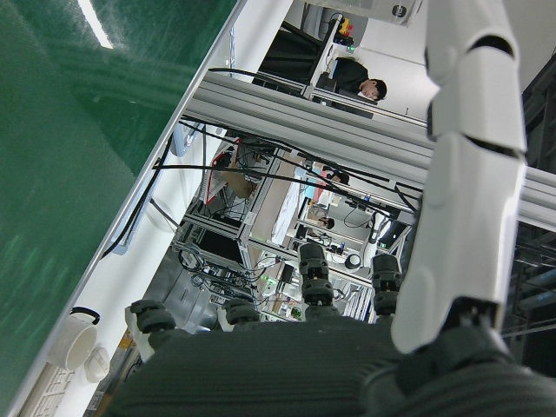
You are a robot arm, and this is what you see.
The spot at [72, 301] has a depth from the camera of 29.3 centimetres.
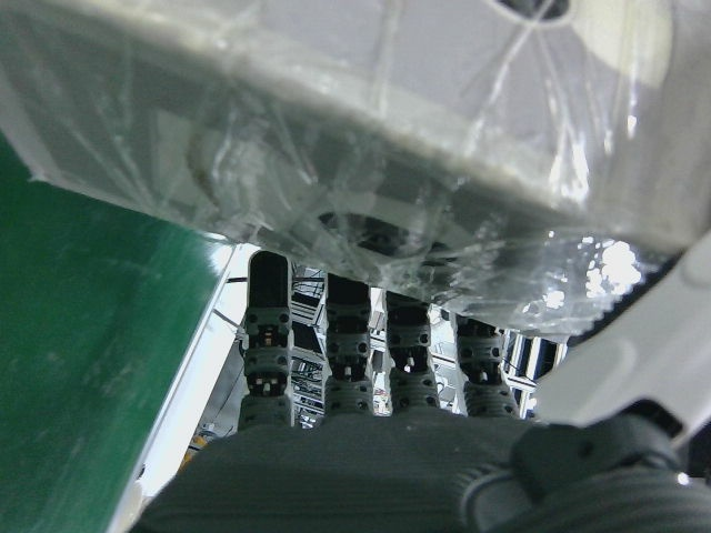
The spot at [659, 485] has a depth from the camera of 7.6 centimetres.
